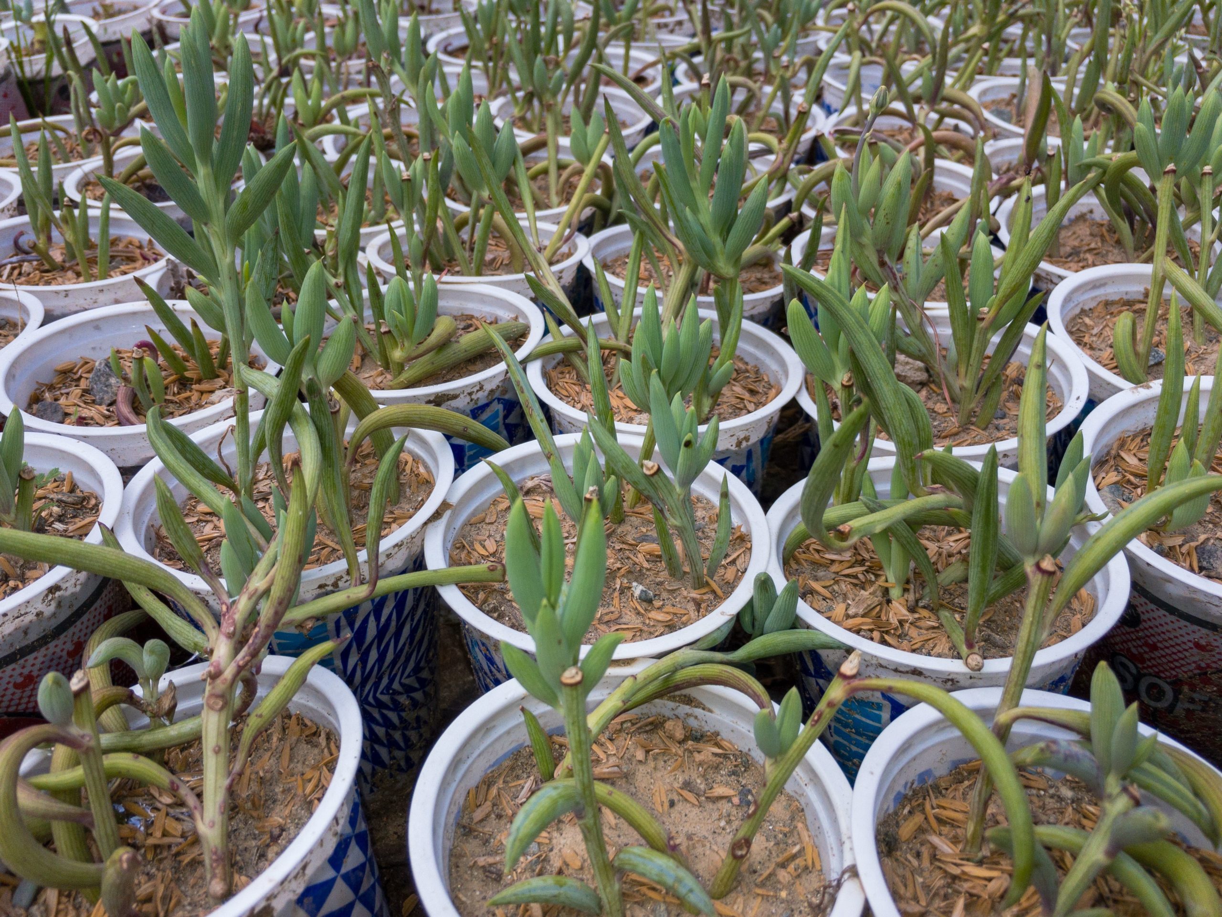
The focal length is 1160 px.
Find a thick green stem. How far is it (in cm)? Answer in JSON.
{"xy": [1015, 684], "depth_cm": 24.2}
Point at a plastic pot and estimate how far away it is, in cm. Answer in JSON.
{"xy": [369, 625], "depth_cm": 31.8}
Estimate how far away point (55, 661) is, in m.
0.307
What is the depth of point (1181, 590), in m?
0.299
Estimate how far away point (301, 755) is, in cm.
27.8
